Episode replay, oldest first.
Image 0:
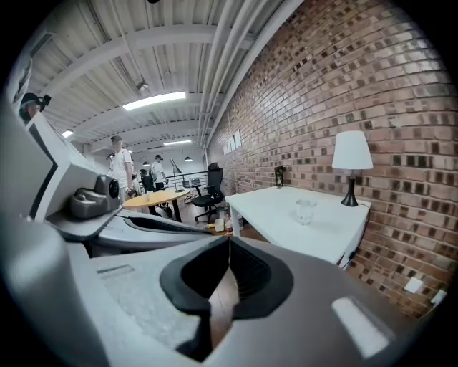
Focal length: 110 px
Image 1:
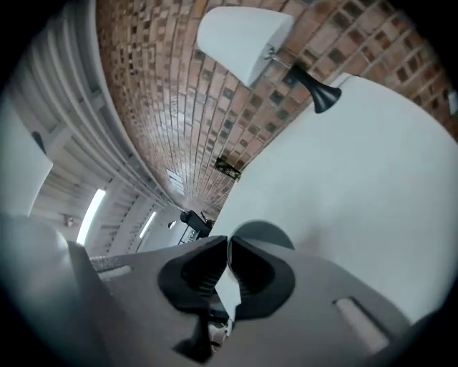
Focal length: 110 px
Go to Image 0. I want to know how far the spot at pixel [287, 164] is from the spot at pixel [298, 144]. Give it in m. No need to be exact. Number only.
0.2
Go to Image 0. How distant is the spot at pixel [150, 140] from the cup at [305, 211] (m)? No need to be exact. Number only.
6.2
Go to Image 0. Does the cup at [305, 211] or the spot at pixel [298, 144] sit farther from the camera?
spot at pixel [298, 144]
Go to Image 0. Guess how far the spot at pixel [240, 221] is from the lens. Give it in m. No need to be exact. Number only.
1.7
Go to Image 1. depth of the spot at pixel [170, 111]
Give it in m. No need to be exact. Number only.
0.6
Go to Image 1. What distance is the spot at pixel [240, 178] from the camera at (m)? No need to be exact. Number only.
0.7
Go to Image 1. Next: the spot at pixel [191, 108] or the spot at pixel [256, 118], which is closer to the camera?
spot at pixel [256, 118]
